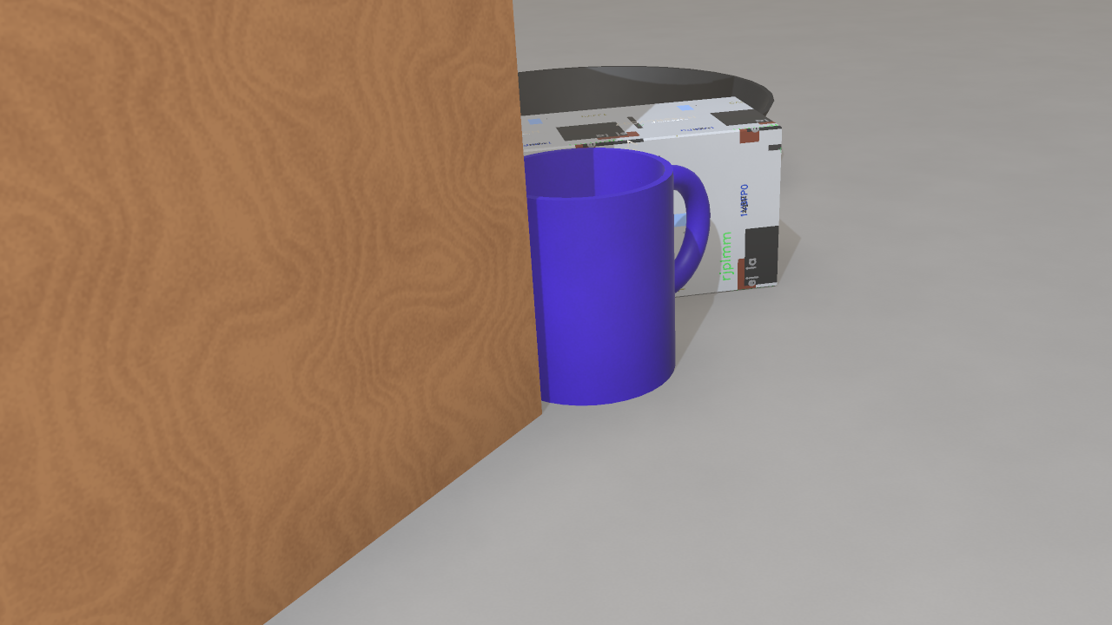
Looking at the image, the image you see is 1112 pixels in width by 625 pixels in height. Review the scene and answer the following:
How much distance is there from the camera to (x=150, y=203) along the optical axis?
22.0cm

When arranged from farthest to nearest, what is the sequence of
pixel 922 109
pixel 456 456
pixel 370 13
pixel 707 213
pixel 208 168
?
pixel 922 109 → pixel 707 213 → pixel 456 456 → pixel 370 13 → pixel 208 168

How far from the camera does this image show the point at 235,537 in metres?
0.258

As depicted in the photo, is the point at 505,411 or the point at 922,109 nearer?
the point at 505,411

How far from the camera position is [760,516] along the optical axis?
0.303 m

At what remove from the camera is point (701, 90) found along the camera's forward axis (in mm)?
698

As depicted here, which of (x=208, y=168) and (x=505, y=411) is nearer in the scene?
(x=208, y=168)

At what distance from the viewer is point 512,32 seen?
0.312 meters

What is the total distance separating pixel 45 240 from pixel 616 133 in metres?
0.274

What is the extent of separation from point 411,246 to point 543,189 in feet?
0.390

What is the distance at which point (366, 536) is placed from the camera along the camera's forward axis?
0.984 feet

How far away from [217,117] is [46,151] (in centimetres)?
4.1

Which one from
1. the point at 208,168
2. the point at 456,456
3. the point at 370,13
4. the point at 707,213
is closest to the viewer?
the point at 208,168

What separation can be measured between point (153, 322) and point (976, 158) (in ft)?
1.779

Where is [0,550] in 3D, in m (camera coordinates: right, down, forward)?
(-0.113, 0.048, 0.207)

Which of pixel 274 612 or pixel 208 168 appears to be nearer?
pixel 208 168

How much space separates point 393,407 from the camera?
299 mm

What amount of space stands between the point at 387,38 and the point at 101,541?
0.467 feet

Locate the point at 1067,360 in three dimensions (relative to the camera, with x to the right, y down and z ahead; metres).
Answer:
(0.192, 0.018, 0.382)

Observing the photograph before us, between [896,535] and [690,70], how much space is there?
0.477 m

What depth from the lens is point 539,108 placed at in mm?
734

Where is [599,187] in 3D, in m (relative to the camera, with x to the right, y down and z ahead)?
(0.017, -0.049, 0.404)

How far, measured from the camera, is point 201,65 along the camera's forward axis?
22.4 centimetres
